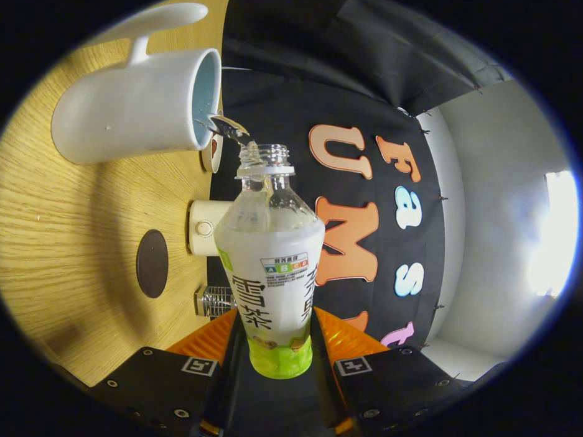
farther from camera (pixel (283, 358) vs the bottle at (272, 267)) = Pixel (283, 358).
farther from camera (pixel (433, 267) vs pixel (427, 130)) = Pixel (427, 130).
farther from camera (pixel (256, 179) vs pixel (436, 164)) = Pixel (436, 164).
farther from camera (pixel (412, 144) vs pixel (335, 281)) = Pixel (412, 144).
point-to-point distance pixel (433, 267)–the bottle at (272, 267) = 115 cm.
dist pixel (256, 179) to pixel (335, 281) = 66 cm.
